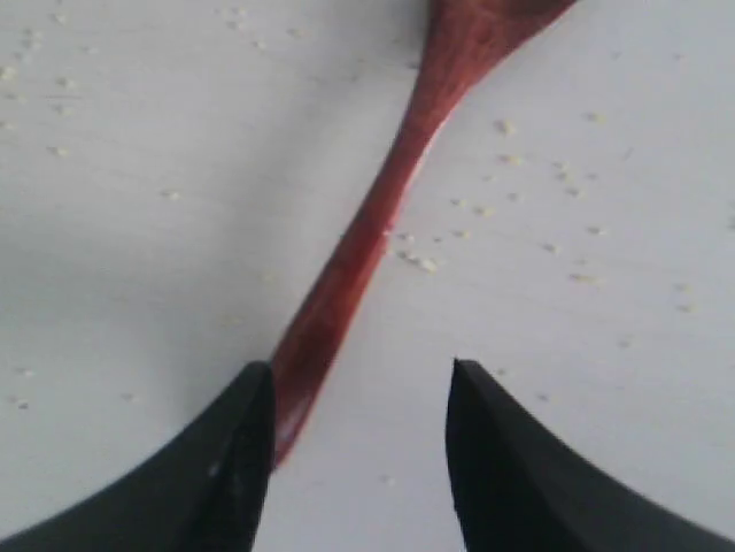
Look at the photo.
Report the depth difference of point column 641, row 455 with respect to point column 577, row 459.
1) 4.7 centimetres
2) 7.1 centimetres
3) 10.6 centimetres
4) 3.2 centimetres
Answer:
2
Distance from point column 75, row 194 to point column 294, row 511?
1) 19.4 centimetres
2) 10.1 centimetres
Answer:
2
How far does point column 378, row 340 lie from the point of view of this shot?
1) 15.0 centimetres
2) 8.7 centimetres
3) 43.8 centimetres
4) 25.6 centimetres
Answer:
1
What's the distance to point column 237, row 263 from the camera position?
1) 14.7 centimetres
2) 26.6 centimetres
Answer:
1
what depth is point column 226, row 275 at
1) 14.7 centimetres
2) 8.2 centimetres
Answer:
1
